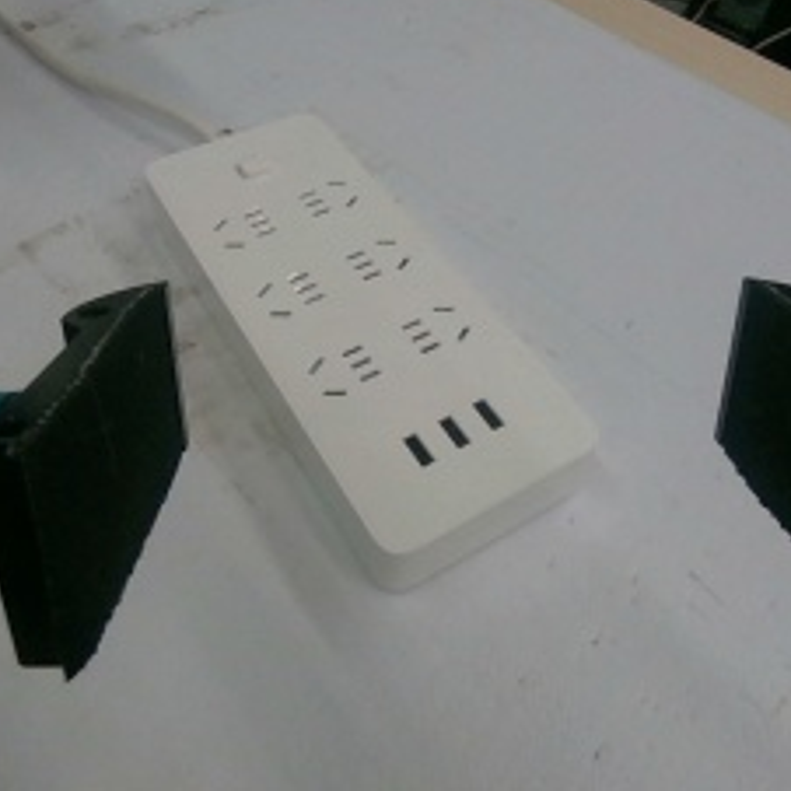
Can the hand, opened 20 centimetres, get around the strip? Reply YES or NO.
YES

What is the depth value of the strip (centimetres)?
26.9

